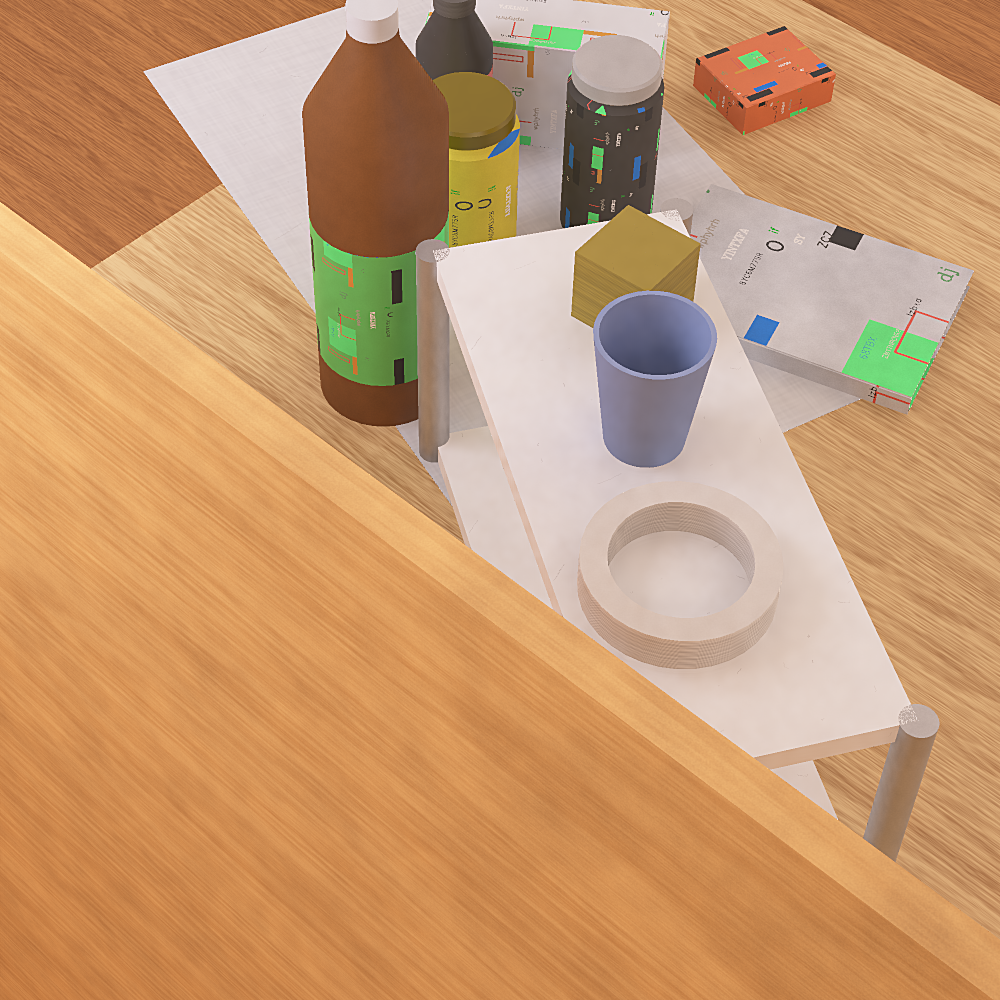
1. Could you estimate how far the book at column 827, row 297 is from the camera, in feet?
The camera is 4.8 ft from the book at column 827, row 297.
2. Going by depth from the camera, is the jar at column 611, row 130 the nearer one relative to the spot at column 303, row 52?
yes
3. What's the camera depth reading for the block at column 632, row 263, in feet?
I'd say 3.8 ft.
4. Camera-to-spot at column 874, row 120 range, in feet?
Its depth is about 5.3 ft.
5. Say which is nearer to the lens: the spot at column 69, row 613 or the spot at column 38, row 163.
Looks like the spot at column 69, row 613.
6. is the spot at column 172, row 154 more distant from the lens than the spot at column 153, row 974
yes
